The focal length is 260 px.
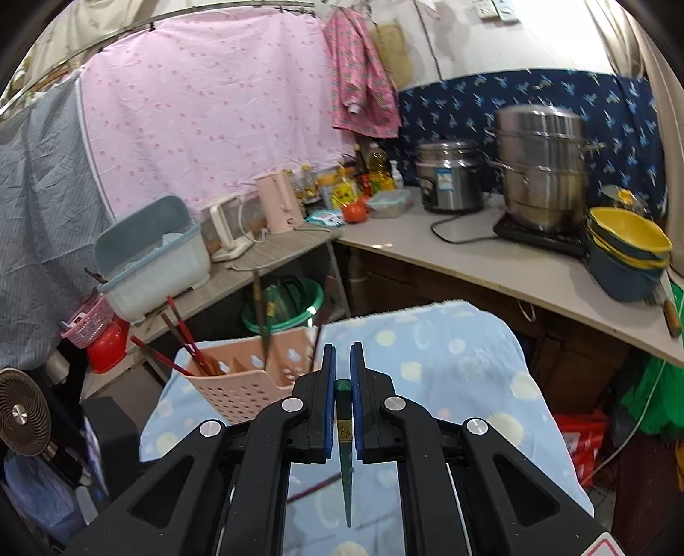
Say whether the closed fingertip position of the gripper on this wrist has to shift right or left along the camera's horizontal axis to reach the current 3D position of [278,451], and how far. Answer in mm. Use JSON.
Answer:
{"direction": "left", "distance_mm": 19}

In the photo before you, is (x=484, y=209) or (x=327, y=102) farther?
(x=327, y=102)

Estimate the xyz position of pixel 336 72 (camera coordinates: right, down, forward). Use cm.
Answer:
(-3.7, -99.7, 93.0)

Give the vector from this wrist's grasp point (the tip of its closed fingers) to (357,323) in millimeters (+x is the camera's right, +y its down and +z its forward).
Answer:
(27, 37, 419)

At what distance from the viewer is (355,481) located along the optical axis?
27.2 centimetres

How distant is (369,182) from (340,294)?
53.9 cm

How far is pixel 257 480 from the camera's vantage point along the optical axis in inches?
1.92

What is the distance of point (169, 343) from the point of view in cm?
70.4

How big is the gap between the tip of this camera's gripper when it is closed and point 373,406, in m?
0.048

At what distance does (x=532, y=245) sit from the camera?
579 millimetres

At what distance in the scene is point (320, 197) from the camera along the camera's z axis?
3.762 feet

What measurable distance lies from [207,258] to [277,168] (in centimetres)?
54.4

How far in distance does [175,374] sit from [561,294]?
868 millimetres

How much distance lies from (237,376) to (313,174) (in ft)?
3.628

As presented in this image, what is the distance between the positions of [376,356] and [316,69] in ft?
4.380

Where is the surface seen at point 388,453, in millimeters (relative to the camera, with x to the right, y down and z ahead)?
(13, 49, 67)

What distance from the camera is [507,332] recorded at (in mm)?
382

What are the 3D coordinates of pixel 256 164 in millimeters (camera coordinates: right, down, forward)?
(-374, -526, 1001)

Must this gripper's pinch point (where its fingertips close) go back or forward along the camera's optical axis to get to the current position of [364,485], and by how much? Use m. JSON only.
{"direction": "forward", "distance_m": 0.135}

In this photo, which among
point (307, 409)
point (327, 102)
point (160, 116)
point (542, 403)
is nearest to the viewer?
point (307, 409)

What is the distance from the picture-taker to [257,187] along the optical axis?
3.122 ft

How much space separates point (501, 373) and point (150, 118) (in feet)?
4.120

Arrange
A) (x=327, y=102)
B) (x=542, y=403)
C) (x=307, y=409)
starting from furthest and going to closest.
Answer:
(x=327, y=102), (x=542, y=403), (x=307, y=409)

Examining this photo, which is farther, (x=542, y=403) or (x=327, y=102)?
(x=327, y=102)

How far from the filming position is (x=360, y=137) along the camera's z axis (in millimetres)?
1179

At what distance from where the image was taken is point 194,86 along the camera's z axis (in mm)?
691

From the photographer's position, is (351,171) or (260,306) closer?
(260,306)
